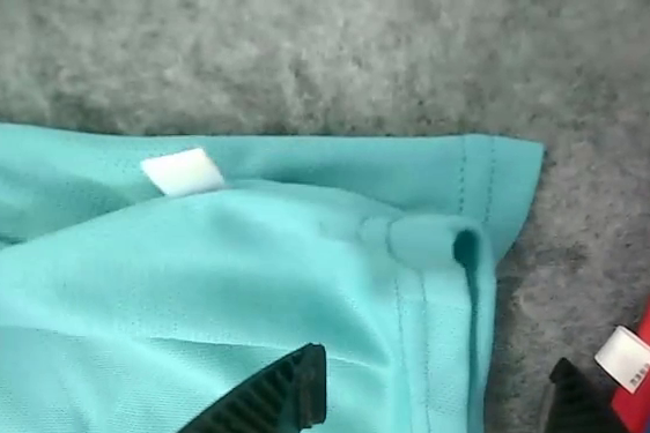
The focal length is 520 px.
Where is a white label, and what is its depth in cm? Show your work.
Pixel: (182, 170)
Edges: (151, 180), (217, 166)
Size in the image = √((217 − 151)² + (180 − 166)²) = 67 px
Real size ≈ 1.7 cm
Depth = focal length × real size ÷ size in the image = 520 × 1.7 ÷ 67 = 13.2 cm
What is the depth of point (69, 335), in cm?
17.1
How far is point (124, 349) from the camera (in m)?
0.173
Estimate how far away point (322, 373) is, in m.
0.125
